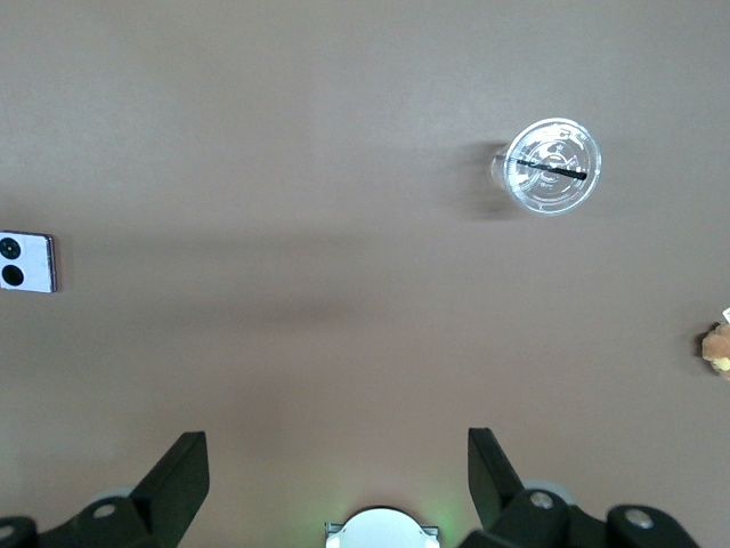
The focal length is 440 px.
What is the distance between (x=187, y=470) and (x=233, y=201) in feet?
1.712

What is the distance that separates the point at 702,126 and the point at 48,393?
1.018 meters

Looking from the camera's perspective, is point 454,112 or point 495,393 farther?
point 495,393

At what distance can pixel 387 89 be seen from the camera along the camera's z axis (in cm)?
56.9

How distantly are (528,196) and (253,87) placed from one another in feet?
1.231

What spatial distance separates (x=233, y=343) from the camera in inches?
25.96

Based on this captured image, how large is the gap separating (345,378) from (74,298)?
42.1 centimetres

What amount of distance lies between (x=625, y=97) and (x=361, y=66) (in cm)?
34.0

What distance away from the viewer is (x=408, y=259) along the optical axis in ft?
2.032

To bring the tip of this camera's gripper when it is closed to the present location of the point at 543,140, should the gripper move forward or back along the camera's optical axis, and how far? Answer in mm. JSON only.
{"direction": "forward", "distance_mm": 287}

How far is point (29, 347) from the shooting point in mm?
675

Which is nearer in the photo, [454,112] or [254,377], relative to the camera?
[454,112]

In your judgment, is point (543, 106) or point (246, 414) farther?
point (246, 414)

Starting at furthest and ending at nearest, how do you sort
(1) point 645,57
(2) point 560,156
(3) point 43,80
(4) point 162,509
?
(3) point 43,80, (1) point 645,57, (2) point 560,156, (4) point 162,509

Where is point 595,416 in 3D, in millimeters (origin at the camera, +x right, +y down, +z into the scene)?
(345, 212, 663)

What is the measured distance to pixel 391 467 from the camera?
0.698m

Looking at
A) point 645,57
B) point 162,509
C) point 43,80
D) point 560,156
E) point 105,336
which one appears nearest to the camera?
point 162,509

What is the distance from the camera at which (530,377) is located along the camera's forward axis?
0.653 meters

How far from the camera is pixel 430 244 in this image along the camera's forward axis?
613 mm

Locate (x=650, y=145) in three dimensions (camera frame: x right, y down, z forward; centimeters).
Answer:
(36.9, -17.0, 57.0)

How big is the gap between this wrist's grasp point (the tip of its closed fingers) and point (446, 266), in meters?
0.477

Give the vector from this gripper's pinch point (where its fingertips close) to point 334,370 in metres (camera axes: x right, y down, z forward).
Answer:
(-0.039, 0.082, 0.499)

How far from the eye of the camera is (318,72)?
1.862 ft

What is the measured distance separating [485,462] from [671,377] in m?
0.669

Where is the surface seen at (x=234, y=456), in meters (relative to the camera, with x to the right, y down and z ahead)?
(-0.214, 0.289, 0.705)

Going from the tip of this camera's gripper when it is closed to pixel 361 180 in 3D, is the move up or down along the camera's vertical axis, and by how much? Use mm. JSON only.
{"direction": "up", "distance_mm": 188}

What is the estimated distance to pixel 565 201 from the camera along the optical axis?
17.98 inches
